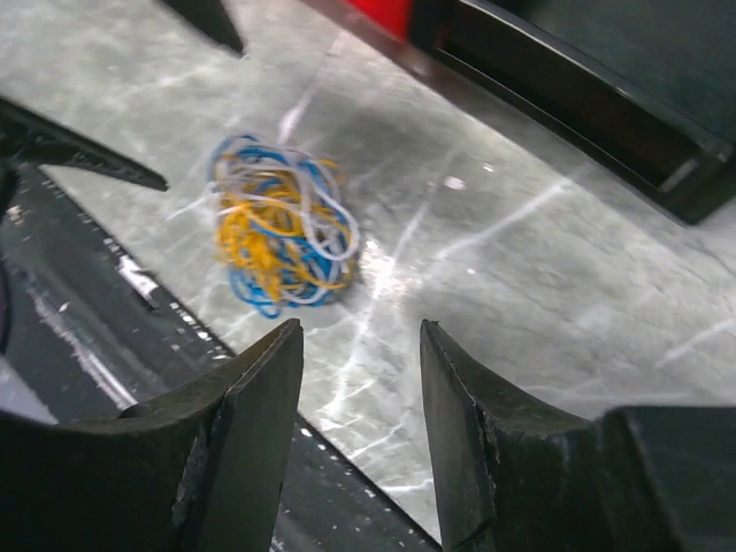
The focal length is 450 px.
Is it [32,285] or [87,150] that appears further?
[32,285]

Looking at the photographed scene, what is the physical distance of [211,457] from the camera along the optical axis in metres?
0.07

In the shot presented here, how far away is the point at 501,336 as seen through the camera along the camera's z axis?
0.19 m

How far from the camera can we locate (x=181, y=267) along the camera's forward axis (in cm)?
24.8

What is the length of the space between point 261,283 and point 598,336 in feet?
0.45

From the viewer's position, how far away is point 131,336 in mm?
261

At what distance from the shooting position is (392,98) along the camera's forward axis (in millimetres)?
203

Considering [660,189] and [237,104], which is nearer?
[660,189]

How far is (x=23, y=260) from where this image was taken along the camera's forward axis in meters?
0.29

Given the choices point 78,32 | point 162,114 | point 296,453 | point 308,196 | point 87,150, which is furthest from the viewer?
point 78,32

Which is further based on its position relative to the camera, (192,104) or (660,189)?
(192,104)

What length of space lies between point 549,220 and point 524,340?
5.0cm

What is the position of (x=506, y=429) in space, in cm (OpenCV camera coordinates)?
(1.8, 2.1, 6.1)

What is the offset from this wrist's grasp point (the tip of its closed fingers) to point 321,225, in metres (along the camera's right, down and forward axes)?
(-0.017, -0.038, 0.037)

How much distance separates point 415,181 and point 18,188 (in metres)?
0.27

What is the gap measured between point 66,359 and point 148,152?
138mm

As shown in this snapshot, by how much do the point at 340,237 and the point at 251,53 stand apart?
0.11 m

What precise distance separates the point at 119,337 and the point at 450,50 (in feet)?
0.78

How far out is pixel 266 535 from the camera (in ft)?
0.34

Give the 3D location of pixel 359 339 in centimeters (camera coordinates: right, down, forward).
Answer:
(-0.8, 3.1, 21.2)

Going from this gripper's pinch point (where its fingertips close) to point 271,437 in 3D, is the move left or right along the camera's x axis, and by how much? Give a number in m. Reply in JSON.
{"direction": "left", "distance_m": 0.019}

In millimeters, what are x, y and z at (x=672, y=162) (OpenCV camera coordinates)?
(87, -33, 132)

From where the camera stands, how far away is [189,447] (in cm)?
6.1

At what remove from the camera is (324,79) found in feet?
0.70

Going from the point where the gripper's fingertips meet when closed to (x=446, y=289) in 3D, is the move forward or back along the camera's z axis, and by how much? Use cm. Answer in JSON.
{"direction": "forward", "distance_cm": 4.7}

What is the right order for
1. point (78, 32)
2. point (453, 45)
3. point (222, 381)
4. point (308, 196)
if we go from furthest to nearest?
point (78, 32)
point (308, 196)
point (453, 45)
point (222, 381)

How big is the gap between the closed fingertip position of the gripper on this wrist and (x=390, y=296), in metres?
0.06
